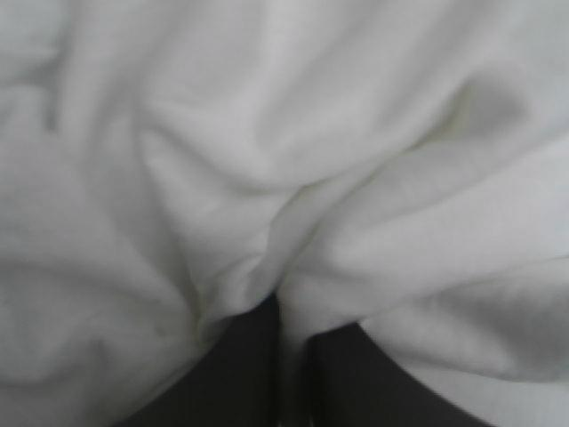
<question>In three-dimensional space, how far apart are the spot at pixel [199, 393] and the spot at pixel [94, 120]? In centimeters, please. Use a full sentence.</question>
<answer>The direct distance between the spot at pixel [199, 393] and the spot at pixel [94, 120] works out to 8.0 cm.</answer>
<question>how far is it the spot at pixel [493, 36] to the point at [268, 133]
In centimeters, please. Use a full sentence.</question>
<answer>A straight line from the spot at pixel [493, 36] to the point at [268, 133] would be 6.1 cm long.</answer>
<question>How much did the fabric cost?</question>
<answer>The photo can't tell me that.</answer>
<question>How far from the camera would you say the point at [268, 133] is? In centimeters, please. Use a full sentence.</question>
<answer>From where the picture was taken, the point at [268, 133] is about 11.5 cm away.</answer>
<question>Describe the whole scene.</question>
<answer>Soft white or pale grey cloth fills nearly the whole view, with folds gathering towards the lower middle. Dark shapes, probably parts of the gripper, show at the bottom where the folds come together. The image is blurry and nothing else can be made out.</answer>
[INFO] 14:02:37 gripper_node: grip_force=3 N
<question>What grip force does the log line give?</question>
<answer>3 N</answer>
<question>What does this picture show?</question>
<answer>It shows a blurry close-up of crumpled white fabric, with dark shapes at the bottom edge that are probably the gripper.</answer>
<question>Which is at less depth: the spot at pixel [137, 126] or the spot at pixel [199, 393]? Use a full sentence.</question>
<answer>Between the spot at pixel [137, 126] and the spot at pixel [199, 393], the one more in the foreground is the spot at pixel [199, 393].</answer>
